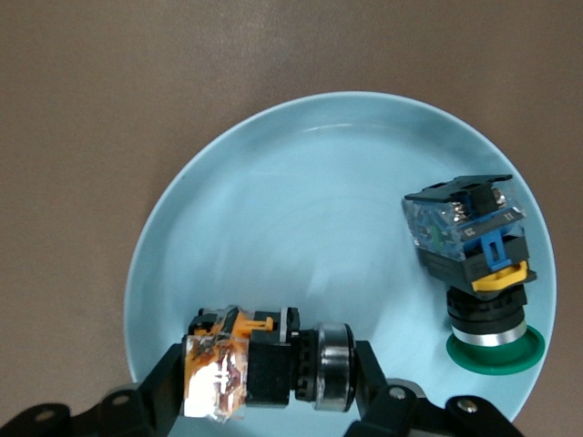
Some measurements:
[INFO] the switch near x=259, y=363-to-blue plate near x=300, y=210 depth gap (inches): 1.1
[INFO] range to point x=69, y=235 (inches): 5.9
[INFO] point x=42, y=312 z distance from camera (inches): 6.0
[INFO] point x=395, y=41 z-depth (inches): 6.1
